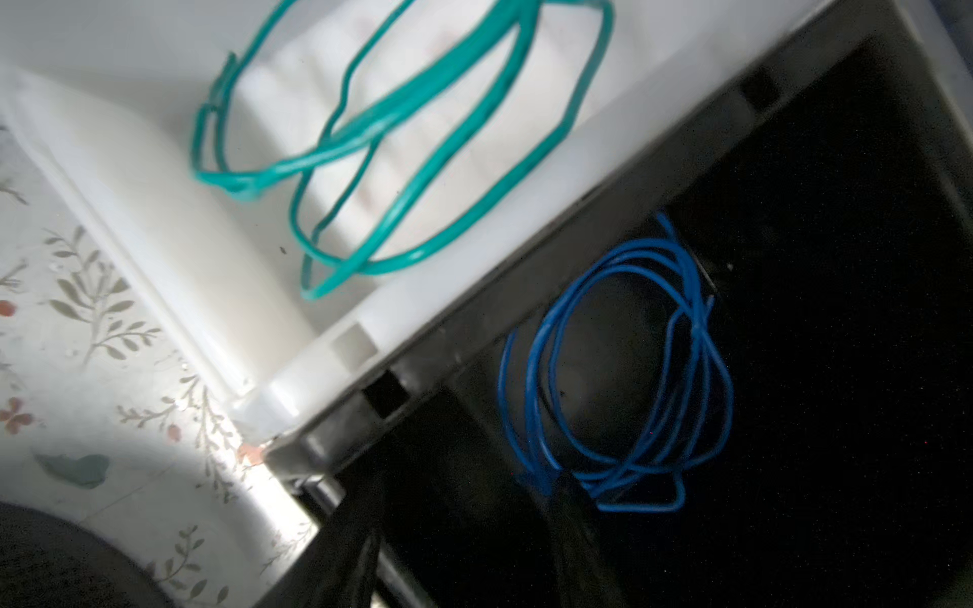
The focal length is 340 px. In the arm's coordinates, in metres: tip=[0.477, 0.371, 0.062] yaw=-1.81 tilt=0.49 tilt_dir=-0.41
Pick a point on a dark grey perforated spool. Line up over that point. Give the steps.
Dark grey perforated spool: pixel (66, 554)
Spot straight below the gripper: (456, 430)
Offset right in the image ≈ -0.148 m
Offset up in the image ≈ -0.041 m
Image right, in the arm's axes = (cos(yaw), sin(yaw)) = (cos(-1.81), sin(-1.81)) = (-0.237, -0.972)
Image up, in the arm's axes = (-sin(yaw), cos(yaw)) = (0.972, -0.237)
Move = offset right * image right + offset up * image up = -0.148 * (-0.237, -0.972) + (-0.041) * (0.972, -0.237) = (-0.005, 0.154) m
Goal = tip + move = (0.477, 0.371) + (-0.005, 0.154) = (0.472, 0.525) m
Length of the move = sqrt((-0.005)^2 + 0.154^2) = 0.154 m
Lined up already (within 0.02 m)? 0.154 >= 0.02, so no
